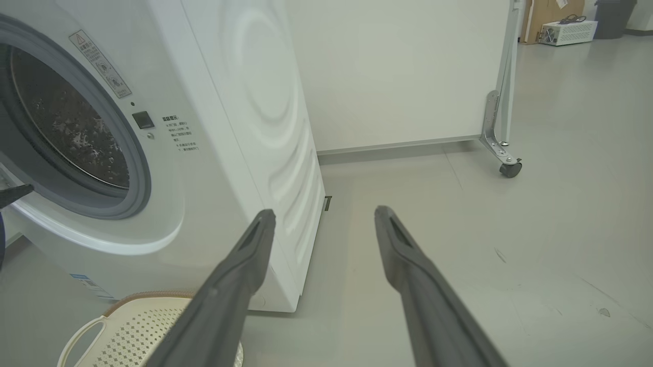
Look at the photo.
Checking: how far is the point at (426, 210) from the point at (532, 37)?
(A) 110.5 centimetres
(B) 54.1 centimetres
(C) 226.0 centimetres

(C) 226.0 centimetres

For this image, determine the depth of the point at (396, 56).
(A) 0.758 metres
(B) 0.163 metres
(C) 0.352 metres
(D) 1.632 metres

(A) 0.758 metres

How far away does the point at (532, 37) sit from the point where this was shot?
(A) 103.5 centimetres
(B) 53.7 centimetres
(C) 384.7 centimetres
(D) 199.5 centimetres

(D) 199.5 centimetres

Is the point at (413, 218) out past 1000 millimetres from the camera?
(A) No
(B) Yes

(A) No

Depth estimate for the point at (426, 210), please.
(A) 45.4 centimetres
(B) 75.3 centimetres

(B) 75.3 centimetres

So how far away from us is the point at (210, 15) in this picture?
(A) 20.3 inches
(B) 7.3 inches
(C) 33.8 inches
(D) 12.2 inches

(D) 12.2 inches

